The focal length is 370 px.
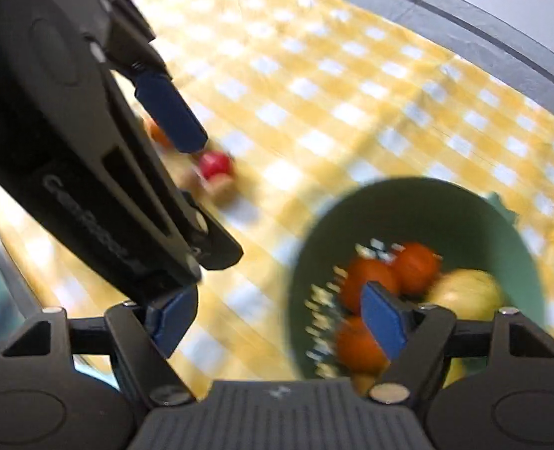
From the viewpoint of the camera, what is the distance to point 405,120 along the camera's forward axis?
38.9cm

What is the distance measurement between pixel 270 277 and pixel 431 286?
131 millimetres

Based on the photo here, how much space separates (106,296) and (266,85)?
0.288 meters

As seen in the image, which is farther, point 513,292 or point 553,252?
point 553,252

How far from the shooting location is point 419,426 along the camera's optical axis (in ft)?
0.158

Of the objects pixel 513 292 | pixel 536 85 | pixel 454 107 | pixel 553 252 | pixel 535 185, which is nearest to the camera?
pixel 513 292

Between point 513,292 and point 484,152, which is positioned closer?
point 513,292

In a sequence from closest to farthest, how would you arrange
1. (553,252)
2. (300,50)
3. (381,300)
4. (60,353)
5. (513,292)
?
(60,353)
(381,300)
(513,292)
(553,252)
(300,50)

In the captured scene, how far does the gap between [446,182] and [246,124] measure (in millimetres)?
218

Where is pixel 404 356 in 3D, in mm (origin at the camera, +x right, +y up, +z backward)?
(26, -28, -71)

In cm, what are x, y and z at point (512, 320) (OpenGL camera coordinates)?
(5.9, -2.5, -7.8)

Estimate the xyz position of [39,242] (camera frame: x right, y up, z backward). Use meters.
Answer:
(-0.240, -0.022, -0.322)

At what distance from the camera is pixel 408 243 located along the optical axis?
0.294m

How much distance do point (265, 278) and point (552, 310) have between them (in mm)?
281

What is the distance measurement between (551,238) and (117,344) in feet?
1.355

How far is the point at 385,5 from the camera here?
1209mm

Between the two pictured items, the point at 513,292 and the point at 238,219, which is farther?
the point at 238,219

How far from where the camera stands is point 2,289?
0.928 ft

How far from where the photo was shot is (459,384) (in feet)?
0.189

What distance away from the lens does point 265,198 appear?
0.342 m

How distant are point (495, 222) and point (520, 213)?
12.4 centimetres

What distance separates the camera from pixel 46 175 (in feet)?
0.221

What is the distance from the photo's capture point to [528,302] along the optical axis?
0.755 ft
